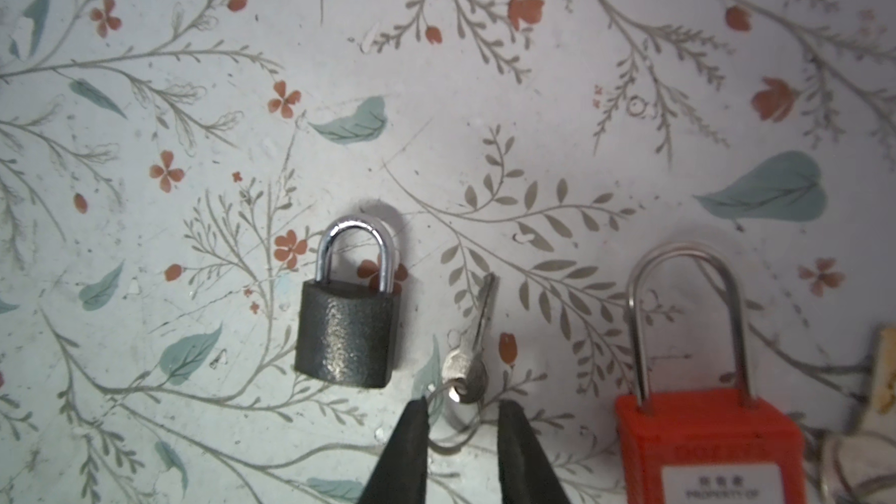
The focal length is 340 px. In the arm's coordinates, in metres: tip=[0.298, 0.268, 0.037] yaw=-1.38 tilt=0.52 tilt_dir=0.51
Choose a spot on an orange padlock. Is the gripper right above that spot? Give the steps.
Orange padlock: pixel (709, 457)
Spot straight below the gripper: (470, 388)
Offset right in the picture ≈ 0.063 m
Offset up in the picture ≈ -0.004 m
Picture right, in the arm's axes = (cos(yaw), sin(yaw)) = (cos(-1.38), sin(-1.38)) = (0.190, -0.982)
Picture up, in the arm's axes = (-sin(yaw), cos(yaw)) = (0.982, 0.190)
Move = offset right * picture right + offset up * picture up = 0.063 * (0.190, -0.982) + (-0.004) * (0.982, 0.190) = (0.008, -0.063) m
New position = tip + move = (0.298, 0.268) + (0.008, -0.063) = (0.306, 0.205) m
Length of the move = sqrt(0.008^2 + (-0.063)^2) = 0.064 m
Lined up (within 0.02 m)? 0.064 >= 0.02, so no
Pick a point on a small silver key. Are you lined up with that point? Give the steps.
Small silver key: pixel (475, 347)
Spot straight below the gripper: (470, 388)
Offset right in the picture ≈ 0.001 m
Offset up in the picture ≈ 0.013 m
Picture right, in the arm's axes = (cos(yaw), sin(yaw)) = (cos(-1.38), sin(-1.38)) = (0.190, -0.982)
Picture up, in the arm's axes = (-sin(yaw), cos(yaw)) = (0.982, 0.190)
Move = offset right * picture right + offset up * picture up = 0.001 * (0.190, -0.982) + 0.013 * (0.982, 0.190) = (0.013, 0.001) m
New position = tip + move = (0.298, 0.268) + (0.013, 0.001) = (0.311, 0.269) m
Length of the move = sqrt(0.013^2 + 0.001^2) = 0.013 m
Lined up (within 0.02 m)? 0.013 < 0.02, so yes
